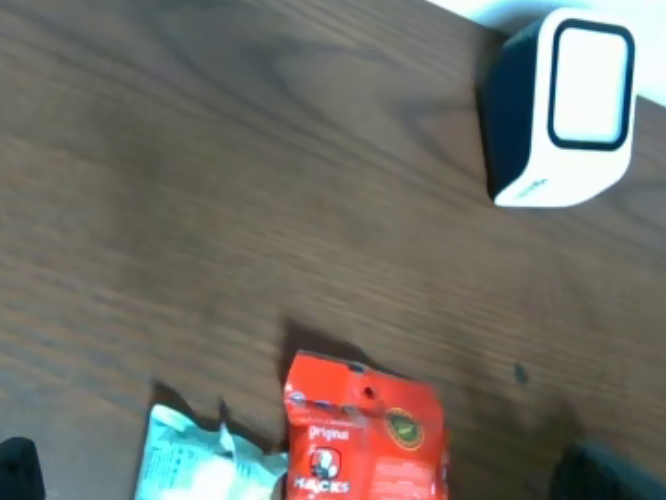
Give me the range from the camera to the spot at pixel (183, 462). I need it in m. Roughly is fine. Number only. 0.31
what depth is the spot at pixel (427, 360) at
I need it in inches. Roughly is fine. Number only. 16
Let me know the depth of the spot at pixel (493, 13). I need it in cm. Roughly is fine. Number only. 49
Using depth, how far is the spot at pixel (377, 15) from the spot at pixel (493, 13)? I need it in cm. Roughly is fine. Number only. 10
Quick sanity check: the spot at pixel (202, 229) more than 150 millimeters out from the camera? yes
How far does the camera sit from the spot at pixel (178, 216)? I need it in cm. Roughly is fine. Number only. 37
